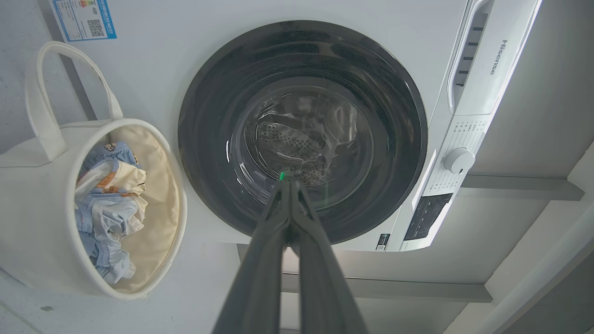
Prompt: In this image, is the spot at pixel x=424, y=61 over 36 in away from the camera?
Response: no

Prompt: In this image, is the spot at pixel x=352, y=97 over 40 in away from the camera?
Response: no

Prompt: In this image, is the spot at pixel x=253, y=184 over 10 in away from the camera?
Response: yes

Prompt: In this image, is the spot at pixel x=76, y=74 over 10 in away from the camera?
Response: yes

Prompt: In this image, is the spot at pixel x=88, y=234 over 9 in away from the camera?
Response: yes

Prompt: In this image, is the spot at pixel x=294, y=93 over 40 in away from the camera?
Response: no

